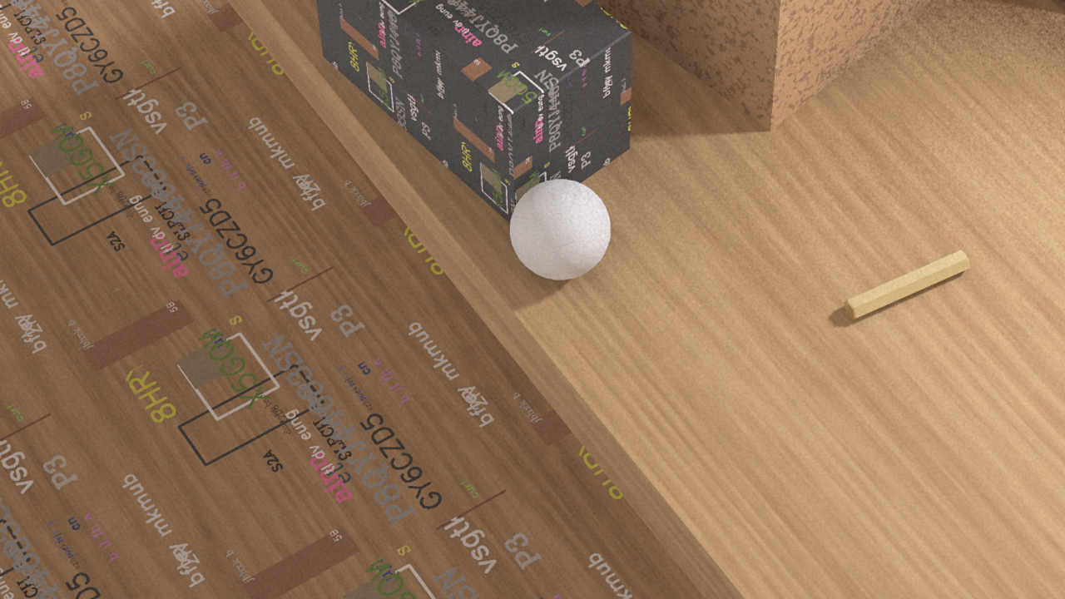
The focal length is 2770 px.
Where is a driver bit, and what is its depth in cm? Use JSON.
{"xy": [907, 284], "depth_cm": 108.9}
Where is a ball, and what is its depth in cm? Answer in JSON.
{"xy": [560, 229], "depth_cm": 107.4}
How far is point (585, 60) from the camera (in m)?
1.076
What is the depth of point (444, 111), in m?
1.108
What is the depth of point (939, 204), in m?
1.123
